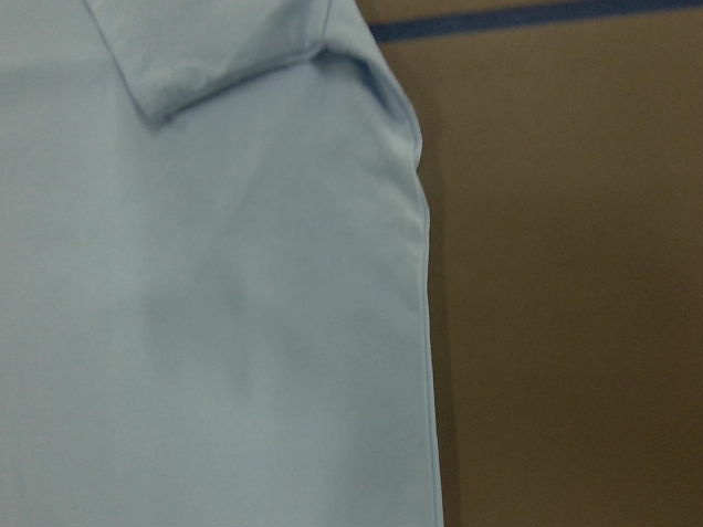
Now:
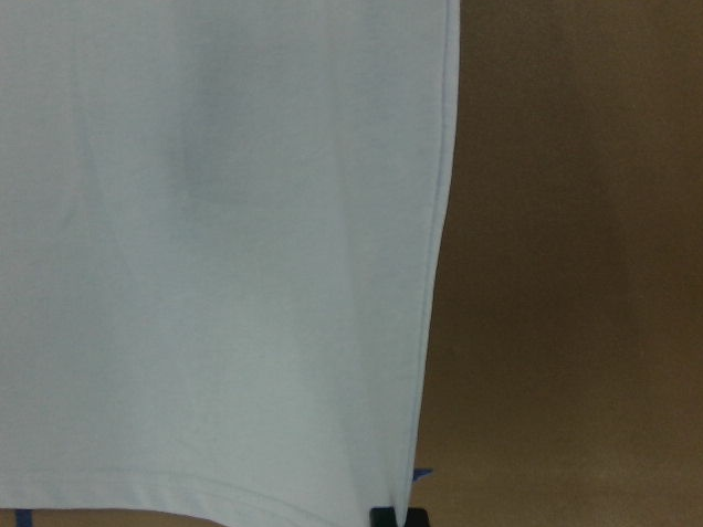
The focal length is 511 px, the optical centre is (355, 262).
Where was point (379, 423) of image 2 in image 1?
out of view
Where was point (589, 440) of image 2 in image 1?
out of view
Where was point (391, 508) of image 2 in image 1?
out of view
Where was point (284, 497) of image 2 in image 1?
out of view
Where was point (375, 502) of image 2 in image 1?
out of view
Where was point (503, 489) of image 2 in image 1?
out of view
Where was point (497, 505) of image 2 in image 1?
out of view
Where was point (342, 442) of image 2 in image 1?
out of view
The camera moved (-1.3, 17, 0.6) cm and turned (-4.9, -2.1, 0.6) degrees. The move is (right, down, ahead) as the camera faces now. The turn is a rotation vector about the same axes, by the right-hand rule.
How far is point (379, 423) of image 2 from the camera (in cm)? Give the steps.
Same point in image 1: out of view, so can't triangulate
Depth by eye ≈ 21.4 cm
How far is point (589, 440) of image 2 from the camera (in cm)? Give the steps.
Same point in image 1: out of view, so can't triangulate
Depth by eye ≈ 21.6 cm
